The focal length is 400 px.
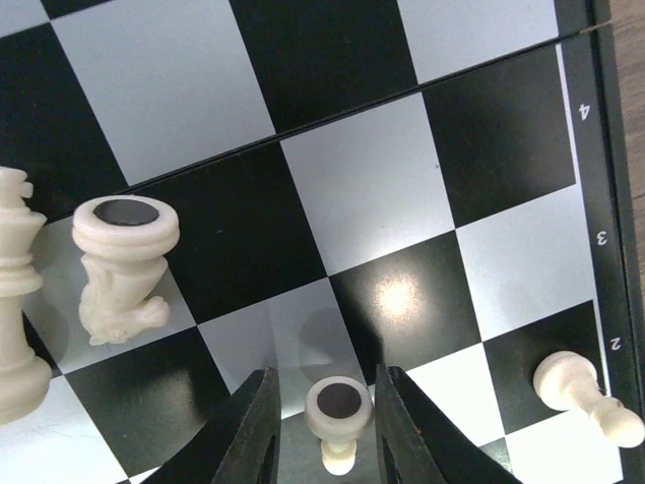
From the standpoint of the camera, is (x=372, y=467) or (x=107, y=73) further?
(x=372, y=467)

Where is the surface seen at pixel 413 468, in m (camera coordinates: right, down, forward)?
(0.015, 0.037, 0.064)

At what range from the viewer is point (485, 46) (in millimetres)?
83

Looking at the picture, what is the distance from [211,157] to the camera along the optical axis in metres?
0.081

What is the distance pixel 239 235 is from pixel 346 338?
3.5 centimetres

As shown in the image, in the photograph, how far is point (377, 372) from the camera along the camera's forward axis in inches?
3.75

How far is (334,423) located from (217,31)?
0.084 m

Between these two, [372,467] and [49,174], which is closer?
[49,174]

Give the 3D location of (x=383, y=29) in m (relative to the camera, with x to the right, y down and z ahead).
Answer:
(0.012, -0.043, 0.080)

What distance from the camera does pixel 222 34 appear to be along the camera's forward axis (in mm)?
76

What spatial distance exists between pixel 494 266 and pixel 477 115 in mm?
36

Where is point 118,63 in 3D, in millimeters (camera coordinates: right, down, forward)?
(-39, -34, 75)

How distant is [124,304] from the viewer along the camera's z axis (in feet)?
0.255

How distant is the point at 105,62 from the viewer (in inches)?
2.95

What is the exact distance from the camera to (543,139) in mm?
90

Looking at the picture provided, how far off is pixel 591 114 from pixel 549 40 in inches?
0.79

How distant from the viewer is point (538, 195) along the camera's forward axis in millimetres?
93

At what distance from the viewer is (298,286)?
0.091 meters

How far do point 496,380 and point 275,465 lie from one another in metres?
0.061

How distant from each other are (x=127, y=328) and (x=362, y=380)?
0.056m
